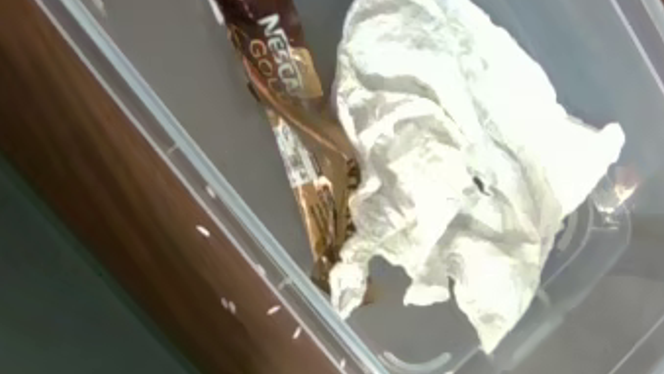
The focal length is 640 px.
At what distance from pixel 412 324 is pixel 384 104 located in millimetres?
117

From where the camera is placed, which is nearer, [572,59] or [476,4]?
[572,59]

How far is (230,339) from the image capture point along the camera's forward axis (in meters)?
0.316

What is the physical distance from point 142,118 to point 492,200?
0.594ft

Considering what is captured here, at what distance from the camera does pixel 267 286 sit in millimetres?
322

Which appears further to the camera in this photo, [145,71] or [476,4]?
[476,4]

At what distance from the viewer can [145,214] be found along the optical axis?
1.005ft

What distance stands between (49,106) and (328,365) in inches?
7.23

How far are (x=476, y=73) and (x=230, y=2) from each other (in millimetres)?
130

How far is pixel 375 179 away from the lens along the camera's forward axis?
298 mm

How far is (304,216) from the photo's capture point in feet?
1.034

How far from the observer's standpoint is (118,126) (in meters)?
0.304

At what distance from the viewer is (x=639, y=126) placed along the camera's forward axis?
0.315m

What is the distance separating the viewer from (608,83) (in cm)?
31.7

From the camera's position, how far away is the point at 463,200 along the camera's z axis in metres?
0.327

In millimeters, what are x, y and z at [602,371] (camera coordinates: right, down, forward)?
(124, 84, 278)

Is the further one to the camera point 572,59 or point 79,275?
point 572,59

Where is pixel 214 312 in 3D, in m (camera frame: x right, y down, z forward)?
(-0.058, 0.063, 0.315)

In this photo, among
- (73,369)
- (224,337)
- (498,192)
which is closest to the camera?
(73,369)

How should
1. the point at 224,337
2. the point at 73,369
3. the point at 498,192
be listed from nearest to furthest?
the point at 73,369, the point at 224,337, the point at 498,192

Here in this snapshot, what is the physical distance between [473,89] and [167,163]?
159mm

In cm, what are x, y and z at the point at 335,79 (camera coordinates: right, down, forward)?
(0.2, -5.1, 31.6)
